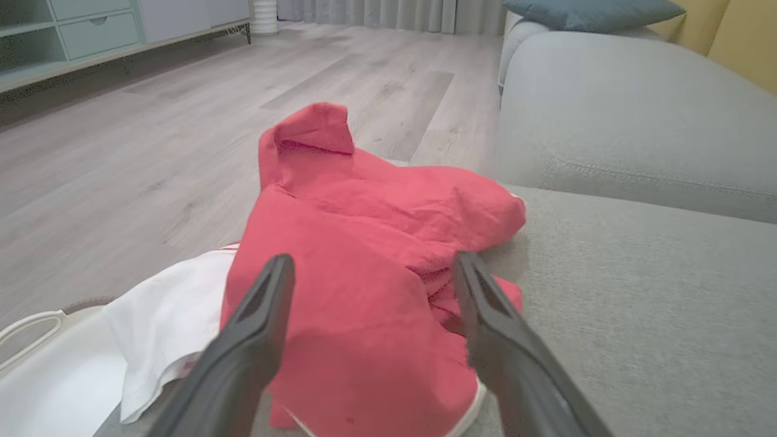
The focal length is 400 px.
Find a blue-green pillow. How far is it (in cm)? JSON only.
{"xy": [598, 6], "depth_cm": 139.1}
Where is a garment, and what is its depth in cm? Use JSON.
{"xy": [372, 222], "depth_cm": 22.1}
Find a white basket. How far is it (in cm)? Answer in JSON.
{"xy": [26, 408], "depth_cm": 48.4}
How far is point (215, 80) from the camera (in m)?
2.048
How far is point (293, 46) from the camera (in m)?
2.791
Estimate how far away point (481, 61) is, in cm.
260.4
